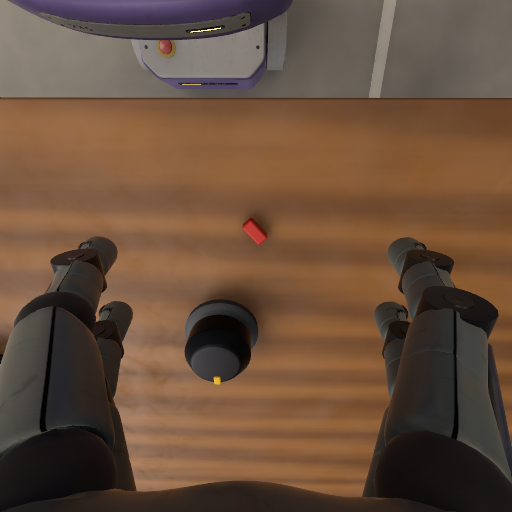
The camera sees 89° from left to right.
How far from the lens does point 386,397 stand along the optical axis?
0.287 meters

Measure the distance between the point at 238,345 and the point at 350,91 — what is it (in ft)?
3.433

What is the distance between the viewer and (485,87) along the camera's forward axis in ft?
3.044

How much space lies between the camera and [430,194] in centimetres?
19.4

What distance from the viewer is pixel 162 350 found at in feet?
0.848

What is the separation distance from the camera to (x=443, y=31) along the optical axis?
0.862m

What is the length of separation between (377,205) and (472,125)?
76mm

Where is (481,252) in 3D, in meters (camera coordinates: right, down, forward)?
(0.186, -0.003, 0.214)

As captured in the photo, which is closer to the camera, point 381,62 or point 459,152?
point 459,152

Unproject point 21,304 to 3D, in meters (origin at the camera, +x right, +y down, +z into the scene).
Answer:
(-0.213, 0.044, 0.235)

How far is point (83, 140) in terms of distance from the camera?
0.178m

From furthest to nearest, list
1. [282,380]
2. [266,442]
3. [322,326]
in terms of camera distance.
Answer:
[266,442]
[282,380]
[322,326]

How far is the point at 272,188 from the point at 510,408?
14.62 inches

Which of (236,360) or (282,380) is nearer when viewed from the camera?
(236,360)

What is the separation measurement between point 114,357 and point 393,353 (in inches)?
4.59

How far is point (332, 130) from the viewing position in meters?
0.176

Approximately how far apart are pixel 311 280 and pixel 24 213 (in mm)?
235

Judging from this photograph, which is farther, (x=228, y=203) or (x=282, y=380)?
(x=282, y=380)

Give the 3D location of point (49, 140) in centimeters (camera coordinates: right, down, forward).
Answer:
(-14.2, -8.0, 17.8)

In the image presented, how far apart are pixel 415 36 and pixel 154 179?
113.6 centimetres

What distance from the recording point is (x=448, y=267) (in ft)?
0.313

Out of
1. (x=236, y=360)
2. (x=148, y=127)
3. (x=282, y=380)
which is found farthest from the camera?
(x=282, y=380)

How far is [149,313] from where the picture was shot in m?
0.240
